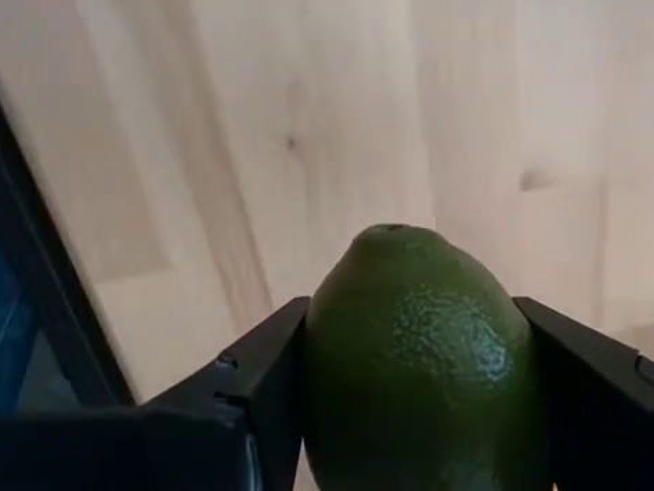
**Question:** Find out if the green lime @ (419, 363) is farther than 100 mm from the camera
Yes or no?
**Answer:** no

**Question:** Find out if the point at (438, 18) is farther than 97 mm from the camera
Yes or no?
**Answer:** yes

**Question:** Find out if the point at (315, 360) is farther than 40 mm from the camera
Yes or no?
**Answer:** yes

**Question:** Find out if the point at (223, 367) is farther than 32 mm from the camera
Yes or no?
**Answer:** yes

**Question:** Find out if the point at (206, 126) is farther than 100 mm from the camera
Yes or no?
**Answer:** yes

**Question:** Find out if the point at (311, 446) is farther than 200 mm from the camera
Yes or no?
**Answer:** no

